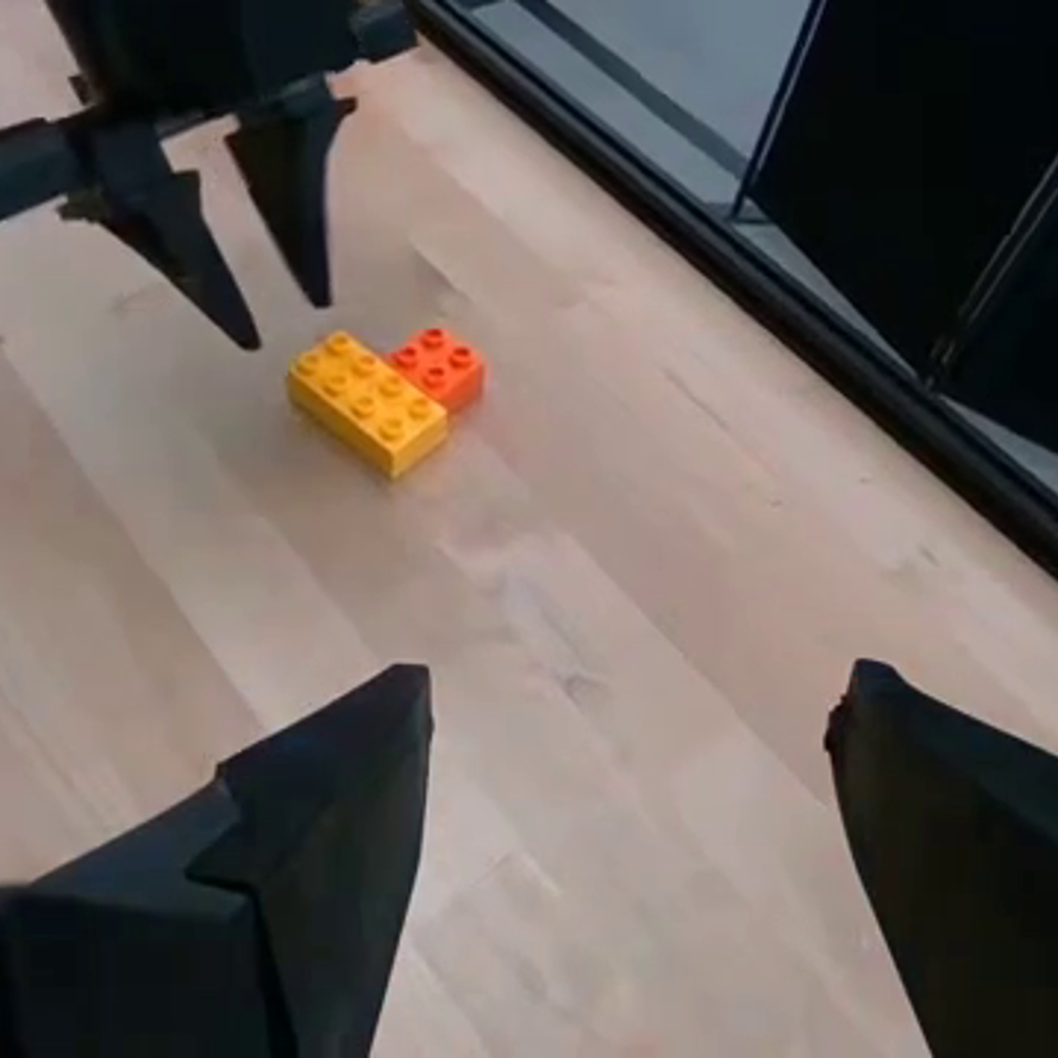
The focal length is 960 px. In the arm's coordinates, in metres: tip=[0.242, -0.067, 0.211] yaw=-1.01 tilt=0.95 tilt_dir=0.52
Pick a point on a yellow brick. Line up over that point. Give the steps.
Yellow brick: pixel (348, 392)
Going straight down, the gripper lands at: (538, 992)
Error right in the image ≈ -0.081 m
Error up in the image ≈ 0.220 m
Image right, in the arm's axes = (cos(yaw), sin(yaw)) = (cos(-1.01), sin(-1.01)) = (0.532, -0.847)
Image up, in the arm's axes = (-sin(yaw), cos(yaw)) = (0.847, 0.532)
Move = error right × image right + error up × image up = -0.081 × (0.532, -0.847) + 0.220 × (0.847, 0.532) = (0.143, 0.186) m
New position = tip + move = (0.242, -0.067) + (0.143, 0.186) = (0.385, 0.119) m
Length of the move = √(0.143² + 0.186²) = 0.235 m
Already lined up (within 0.02 m)? 0.235 ≥ 0.02, so no
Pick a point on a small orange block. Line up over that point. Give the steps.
Small orange block: pixel (439, 362)
Going straight down, the gripper lands at: (538, 992)
Error right in the image ≈ -0.046 m
Error up in the image ≈ 0.240 m
Image right, in the arm's axes = (cos(yaw), sin(yaw)) = (cos(-1.01), sin(-1.01)) = (0.532, -0.847)
Image up, in the arm's axes = (-sin(yaw), cos(yaw)) = (0.847, 0.532)
Move = error right × image right + error up × image up = -0.046 × (0.532, -0.847) + 0.240 × (0.847, 0.532) = (0.179, 0.167) m
New position = tip + move = (0.242, -0.067) + (0.179, 0.167) = (0.421, 0.100) m
Length of the move = √(0.179² + 0.167²) = 0.245 m
Already lined up (within 0.02 m)? 0.245 ≥ 0.02, so no
